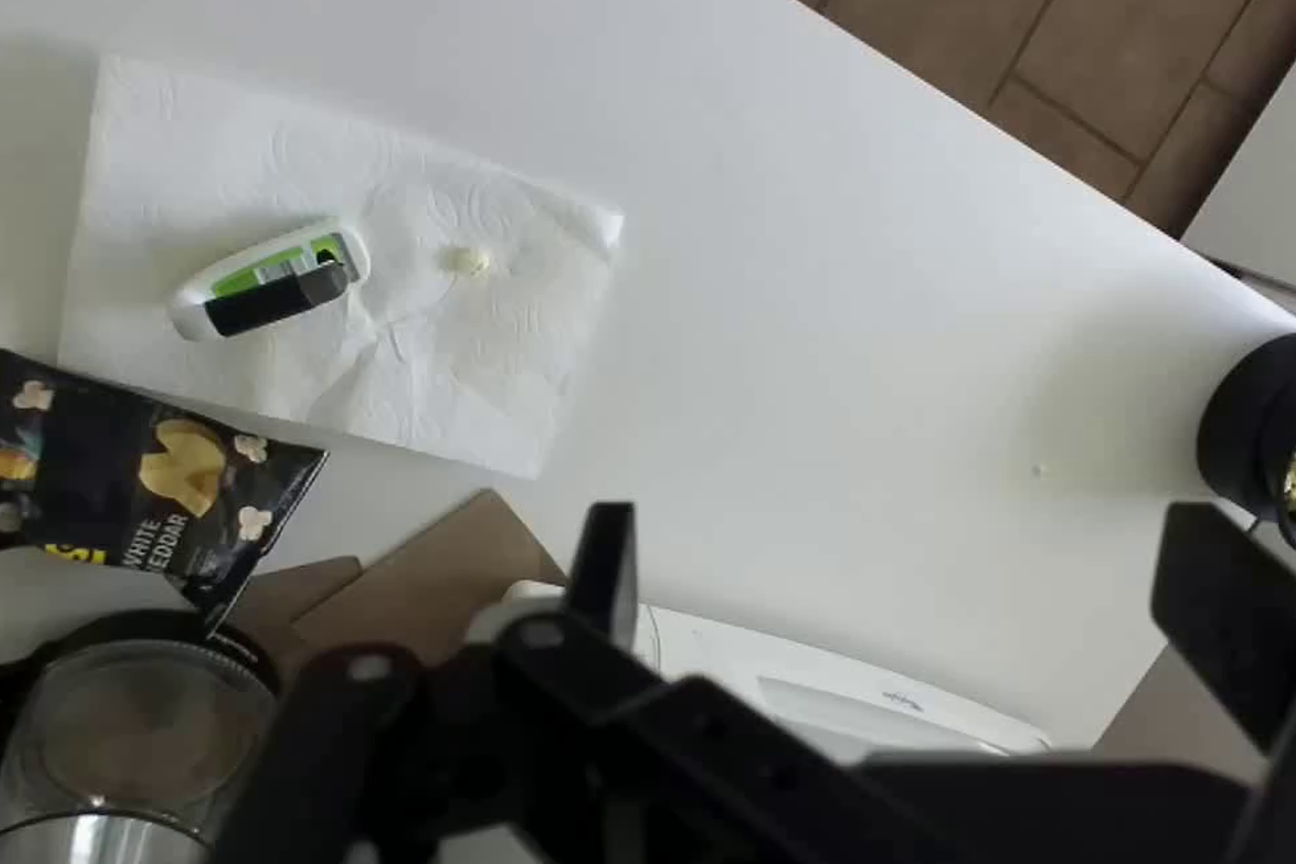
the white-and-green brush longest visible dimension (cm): 10.3
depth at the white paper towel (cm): 60.9
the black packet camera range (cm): 52.9
